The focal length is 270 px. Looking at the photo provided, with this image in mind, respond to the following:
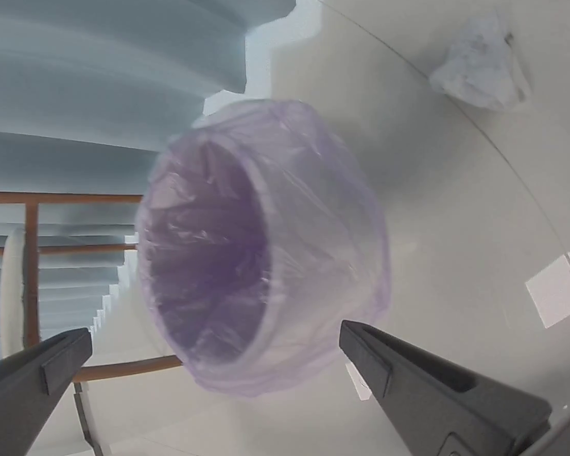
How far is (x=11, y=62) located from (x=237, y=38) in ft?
1.417

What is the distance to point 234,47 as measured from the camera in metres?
0.443

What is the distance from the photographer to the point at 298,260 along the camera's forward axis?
170mm

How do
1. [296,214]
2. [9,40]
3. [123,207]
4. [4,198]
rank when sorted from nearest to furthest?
1. [296,214]
2. [9,40]
3. [4,198]
4. [123,207]

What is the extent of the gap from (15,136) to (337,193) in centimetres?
64.2

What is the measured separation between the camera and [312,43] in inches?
15.96

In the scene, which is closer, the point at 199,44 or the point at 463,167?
the point at 463,167

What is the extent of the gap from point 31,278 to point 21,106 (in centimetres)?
39.9

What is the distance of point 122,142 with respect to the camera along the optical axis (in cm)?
45.6

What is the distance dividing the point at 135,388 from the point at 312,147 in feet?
4.095

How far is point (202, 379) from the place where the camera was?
21.4cm

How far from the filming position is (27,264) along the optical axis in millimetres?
414

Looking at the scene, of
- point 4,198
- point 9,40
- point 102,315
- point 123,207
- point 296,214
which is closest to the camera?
point 296,214

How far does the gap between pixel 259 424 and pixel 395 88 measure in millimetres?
671

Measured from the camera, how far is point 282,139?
188 mm

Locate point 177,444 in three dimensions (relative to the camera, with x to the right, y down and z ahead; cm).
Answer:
(-33.1, 78.2, 75.4)

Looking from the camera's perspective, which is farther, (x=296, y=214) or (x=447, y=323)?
(x=447, y=323)

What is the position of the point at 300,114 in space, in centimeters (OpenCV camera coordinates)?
(1.4, -8.6, 19.8)

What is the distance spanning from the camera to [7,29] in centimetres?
17.6

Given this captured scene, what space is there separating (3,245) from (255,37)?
2.997 feet

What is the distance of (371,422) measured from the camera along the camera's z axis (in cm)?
37.0

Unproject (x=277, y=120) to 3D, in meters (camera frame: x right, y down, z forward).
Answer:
(-0.004, -0.081, 0.194)
